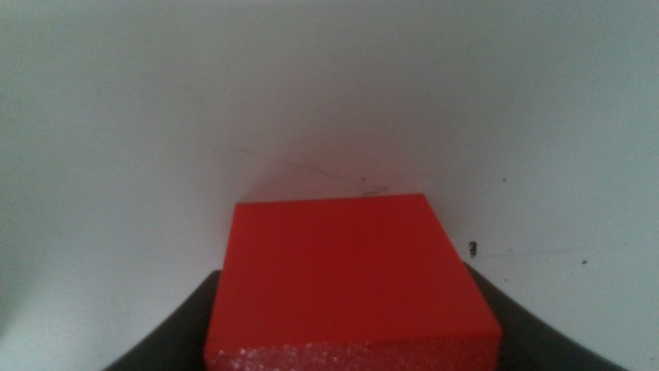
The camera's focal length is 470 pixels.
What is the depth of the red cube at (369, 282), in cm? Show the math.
Real span ≈ 4.9 cm
Endpoints: (219, 282), (473, 282)
Span in pixels = 473 - 219 = 254 px
Depth = focal length × real span / span in pixels = 470 × 4.9 / 254 = 9.1 cm
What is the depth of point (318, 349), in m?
0.079
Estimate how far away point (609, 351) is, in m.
0.151
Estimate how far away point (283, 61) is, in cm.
10.0
